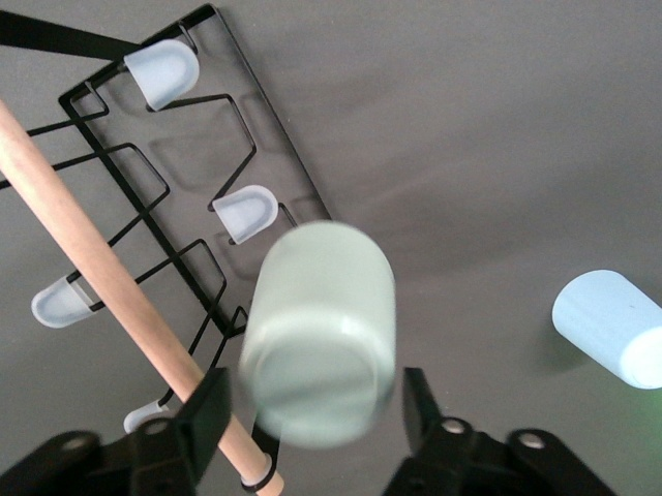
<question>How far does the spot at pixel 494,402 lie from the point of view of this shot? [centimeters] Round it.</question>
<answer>approx. 41 cm</answer>
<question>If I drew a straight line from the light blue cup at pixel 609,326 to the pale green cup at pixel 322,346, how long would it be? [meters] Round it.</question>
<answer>approx. 0.29 m</answer>
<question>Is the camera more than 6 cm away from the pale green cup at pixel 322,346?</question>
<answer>yes</answer>
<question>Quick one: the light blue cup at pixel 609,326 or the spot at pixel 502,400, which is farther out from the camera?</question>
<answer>the spot at pixel 502,400</answer>
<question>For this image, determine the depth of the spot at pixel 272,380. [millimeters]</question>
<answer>approx. 134 mm</answer>
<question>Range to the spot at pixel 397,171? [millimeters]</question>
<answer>approx. 320 mm</answer>
